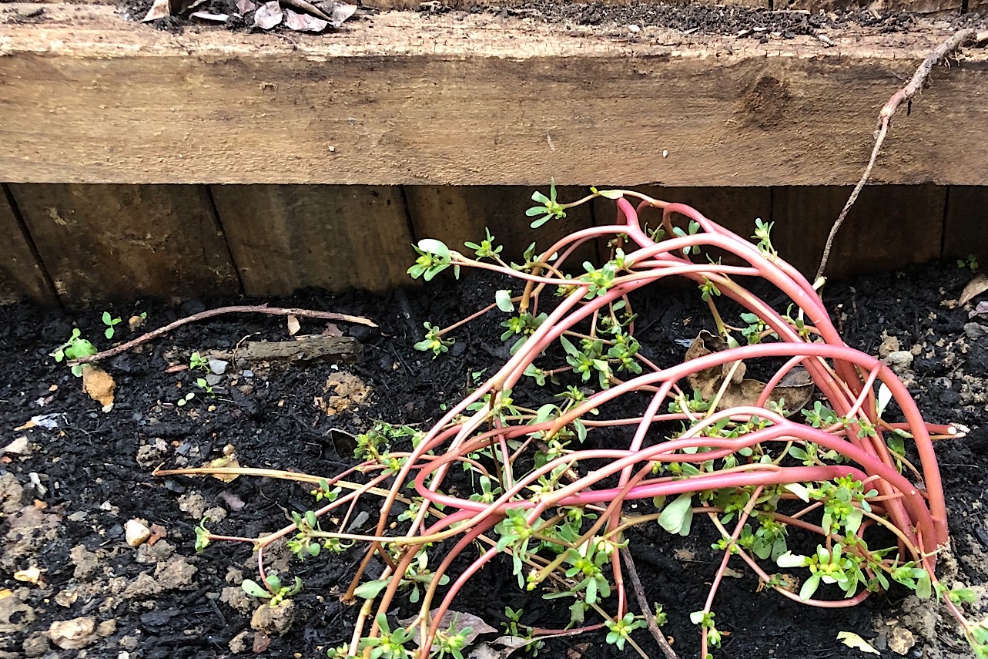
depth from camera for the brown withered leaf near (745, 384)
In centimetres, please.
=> roughly 51.1 centimetres
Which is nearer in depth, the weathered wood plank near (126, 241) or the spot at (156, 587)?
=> the spot at (156, 587)
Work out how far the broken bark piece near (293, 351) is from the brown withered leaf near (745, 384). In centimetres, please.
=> roughly 21.7 centimetres
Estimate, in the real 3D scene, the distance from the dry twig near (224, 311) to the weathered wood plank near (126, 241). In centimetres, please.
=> roughly 5.9 centimetres
